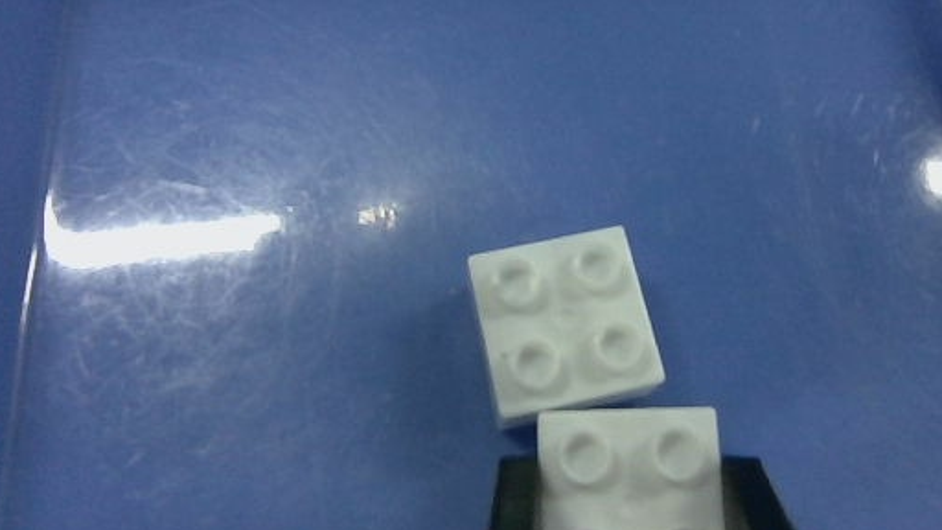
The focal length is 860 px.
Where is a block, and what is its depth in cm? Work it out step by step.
Pixel: (569, 339)
Endpoints: (544, 242), (583, 405)
Span in the image = √((583 − 544)² + (405 − 242)²) = 168 px
Real span ≈ 3.2 cm
Distance = focal length × real span / span in the image = 860 × 3.2 / 168 = 16.4 cm
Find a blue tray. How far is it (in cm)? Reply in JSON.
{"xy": [332, 28], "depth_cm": 20.5}
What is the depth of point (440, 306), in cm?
18.2
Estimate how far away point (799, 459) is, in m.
0.18
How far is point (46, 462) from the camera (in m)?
0.16
